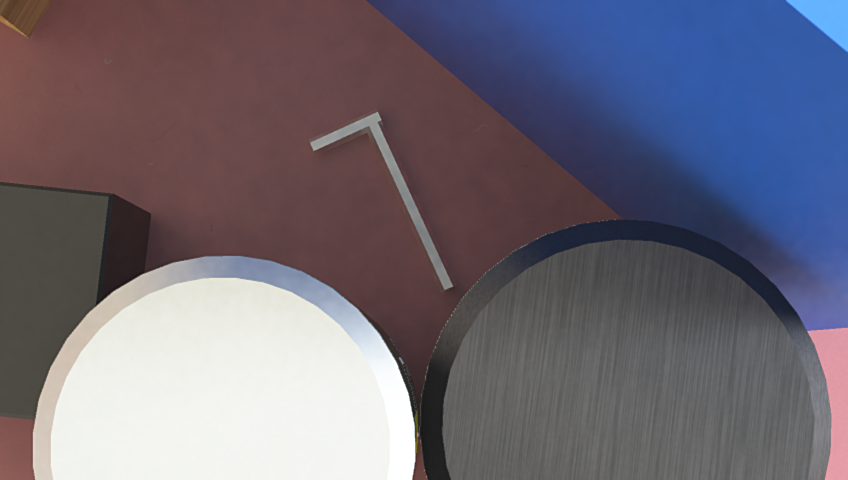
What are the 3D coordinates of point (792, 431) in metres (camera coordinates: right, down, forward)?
(0.065, 0.034, 0.294)

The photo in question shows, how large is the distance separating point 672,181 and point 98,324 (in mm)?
114

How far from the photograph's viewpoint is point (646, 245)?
297mm

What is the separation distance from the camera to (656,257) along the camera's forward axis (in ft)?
0.973

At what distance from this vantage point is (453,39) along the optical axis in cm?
36.8

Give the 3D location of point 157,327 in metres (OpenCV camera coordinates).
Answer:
(-0.046, 0.015, 0.284)

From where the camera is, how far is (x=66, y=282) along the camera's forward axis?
0.357 meters

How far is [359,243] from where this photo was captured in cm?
40.7

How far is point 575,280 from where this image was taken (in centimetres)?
29.6

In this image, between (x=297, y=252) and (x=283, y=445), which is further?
(x=297, y=252)

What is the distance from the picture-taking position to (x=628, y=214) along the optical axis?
39.6cm

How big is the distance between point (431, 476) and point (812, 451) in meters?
0.068

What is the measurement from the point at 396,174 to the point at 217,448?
0.445 ft

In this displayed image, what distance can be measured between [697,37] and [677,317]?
3.17 inches

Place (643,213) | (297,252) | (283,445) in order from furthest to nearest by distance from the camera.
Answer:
(297,252) > (643,213) > (283,445)

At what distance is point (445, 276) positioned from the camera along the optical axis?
0.403m

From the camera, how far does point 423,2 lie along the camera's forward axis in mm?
356

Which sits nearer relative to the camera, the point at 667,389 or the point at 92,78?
the point at 667,389

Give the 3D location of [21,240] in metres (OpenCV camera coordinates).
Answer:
(-0.087, 0.000, 0.357)

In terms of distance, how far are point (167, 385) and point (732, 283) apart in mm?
101

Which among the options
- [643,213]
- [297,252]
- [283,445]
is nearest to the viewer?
[283,445]

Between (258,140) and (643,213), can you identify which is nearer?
(643,213)

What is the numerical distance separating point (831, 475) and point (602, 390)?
0.429ft
